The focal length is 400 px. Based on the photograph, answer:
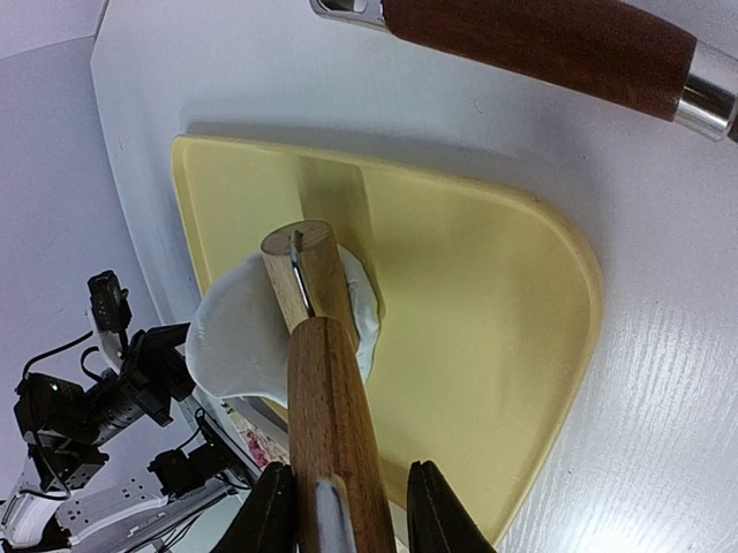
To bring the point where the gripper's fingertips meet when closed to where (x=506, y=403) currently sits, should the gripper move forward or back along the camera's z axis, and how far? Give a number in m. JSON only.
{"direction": "forward", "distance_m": 0.049}

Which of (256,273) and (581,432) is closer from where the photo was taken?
(581,432)

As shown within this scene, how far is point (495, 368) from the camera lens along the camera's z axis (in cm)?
14.1

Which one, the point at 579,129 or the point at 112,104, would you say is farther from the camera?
the point at 112,104

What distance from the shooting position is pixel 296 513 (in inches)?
2.68

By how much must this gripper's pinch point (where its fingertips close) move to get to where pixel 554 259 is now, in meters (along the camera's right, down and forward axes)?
(0.055, -0.056, 0.014)

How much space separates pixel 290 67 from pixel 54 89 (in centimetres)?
66.7

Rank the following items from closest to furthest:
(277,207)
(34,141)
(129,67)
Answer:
(277,207)
(129,67)
(34,141)

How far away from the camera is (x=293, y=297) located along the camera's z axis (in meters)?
0.143

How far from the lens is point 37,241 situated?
21.44 inches

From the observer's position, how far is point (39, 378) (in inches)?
11.14

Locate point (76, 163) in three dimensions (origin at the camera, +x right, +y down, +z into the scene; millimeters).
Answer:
(-515, -207, 574)

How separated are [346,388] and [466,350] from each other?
2.45 inches

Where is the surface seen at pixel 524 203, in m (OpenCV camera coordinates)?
(0.047, -0.021, 0.107)

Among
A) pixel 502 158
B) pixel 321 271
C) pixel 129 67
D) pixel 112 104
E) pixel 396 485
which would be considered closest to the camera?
pixel 502 158

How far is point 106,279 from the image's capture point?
312mm

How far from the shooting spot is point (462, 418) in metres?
0.166

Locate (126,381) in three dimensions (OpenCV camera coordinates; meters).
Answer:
(-0.216, 0.096, 0.314)

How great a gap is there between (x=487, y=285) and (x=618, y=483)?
0.308ft

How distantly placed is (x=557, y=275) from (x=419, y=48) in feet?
0.269

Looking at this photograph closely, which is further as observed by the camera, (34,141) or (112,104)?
(34,141)

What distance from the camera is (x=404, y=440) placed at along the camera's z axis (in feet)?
0.686

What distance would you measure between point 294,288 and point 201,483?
62.6 cm

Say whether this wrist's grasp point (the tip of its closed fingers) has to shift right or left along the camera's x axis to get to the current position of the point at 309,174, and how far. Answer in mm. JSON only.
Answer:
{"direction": "left", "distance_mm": 26}

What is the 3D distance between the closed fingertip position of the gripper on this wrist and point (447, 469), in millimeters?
117

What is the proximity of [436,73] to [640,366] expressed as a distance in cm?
10.9

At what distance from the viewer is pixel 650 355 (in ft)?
0.305
